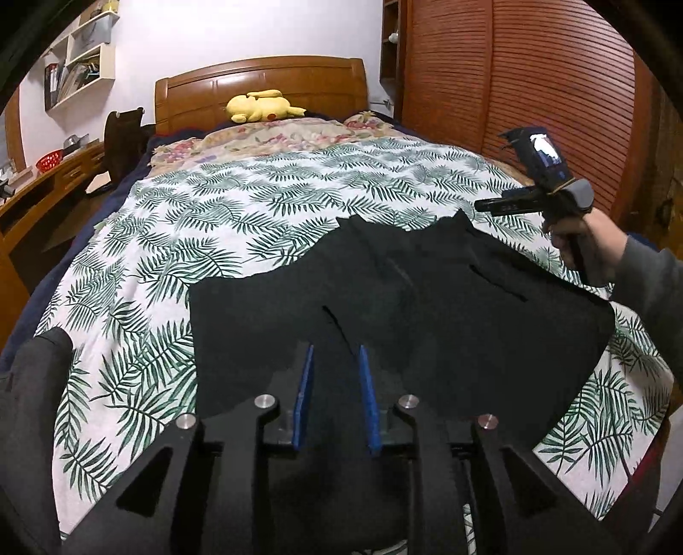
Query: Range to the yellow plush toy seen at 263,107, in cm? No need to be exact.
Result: roughly 121 cm
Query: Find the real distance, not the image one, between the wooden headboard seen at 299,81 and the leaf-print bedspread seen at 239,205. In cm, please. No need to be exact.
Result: roughly 143 cm
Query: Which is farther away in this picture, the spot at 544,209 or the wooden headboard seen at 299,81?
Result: the wooden headboard seen at 299,81
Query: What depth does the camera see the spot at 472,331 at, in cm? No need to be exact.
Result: roughly 25 cm
